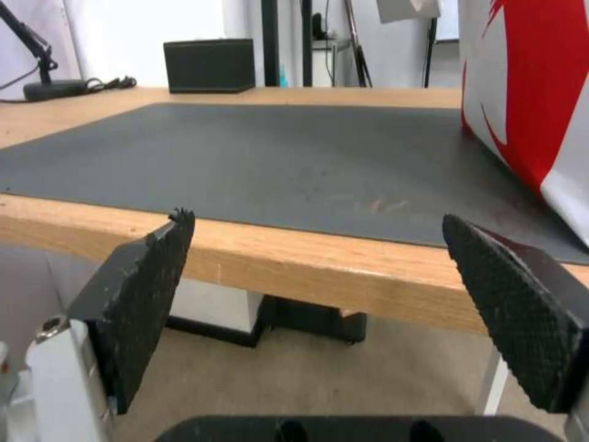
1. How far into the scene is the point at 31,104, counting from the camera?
29 inches.
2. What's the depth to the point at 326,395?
40 inches.
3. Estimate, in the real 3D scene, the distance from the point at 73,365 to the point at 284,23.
50 inches.
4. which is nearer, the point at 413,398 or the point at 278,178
The point at 278,178.
